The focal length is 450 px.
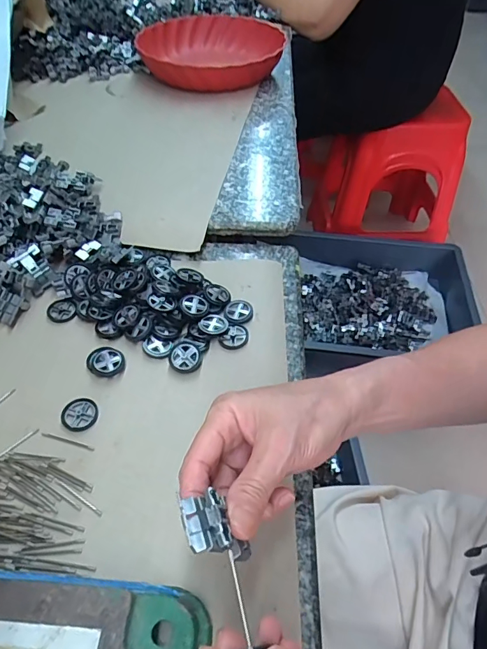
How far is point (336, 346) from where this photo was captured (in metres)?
0.991

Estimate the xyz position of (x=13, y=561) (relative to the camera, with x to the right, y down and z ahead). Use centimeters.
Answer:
(-14.7, 15.2, 28.6)

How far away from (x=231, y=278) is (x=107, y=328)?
0.131m

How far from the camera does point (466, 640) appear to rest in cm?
33.9

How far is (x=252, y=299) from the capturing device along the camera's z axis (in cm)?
43.5

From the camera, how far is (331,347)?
39.05 inches

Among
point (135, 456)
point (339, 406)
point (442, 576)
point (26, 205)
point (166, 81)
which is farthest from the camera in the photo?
point (166, 81)

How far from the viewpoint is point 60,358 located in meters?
0.390

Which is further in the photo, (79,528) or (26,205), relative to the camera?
(26,205)

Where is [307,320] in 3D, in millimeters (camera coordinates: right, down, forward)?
(166, -9, 1158)

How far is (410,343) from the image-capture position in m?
1.125

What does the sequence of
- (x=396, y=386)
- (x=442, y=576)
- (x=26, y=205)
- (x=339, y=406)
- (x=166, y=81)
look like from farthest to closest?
(x=166, y=81) → (x=26, y=205) → (x=442, y=576) → (x=396, y=386) → (x=339, y=406)

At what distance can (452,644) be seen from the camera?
0.348 m

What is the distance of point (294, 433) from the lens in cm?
25.0

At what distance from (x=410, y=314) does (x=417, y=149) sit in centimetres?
43.4

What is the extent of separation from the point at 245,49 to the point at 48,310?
0.636 meters

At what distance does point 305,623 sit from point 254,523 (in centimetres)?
9.8

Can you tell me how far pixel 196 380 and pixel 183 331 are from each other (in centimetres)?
5.2

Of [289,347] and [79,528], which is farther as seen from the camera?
[289,347]

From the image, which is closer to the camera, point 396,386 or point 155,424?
point 396,386

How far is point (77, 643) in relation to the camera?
8.58 inches

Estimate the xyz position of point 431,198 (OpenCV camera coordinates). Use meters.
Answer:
(0.642, -0.429, 1.524)

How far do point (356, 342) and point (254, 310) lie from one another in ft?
2.454
